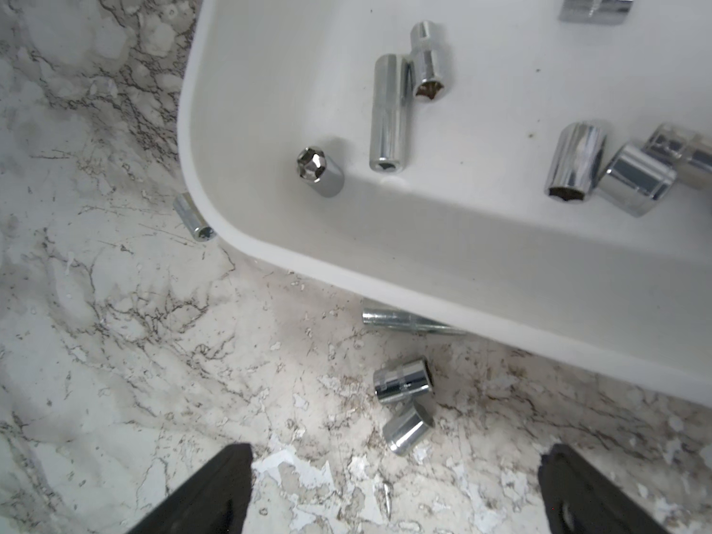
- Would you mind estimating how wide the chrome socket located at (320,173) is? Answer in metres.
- 0.016 m
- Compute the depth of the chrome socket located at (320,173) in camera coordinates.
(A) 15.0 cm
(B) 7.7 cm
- A
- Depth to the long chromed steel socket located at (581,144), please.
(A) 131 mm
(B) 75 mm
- A
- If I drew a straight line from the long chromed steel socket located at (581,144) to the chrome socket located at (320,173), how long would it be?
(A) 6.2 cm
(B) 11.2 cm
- B
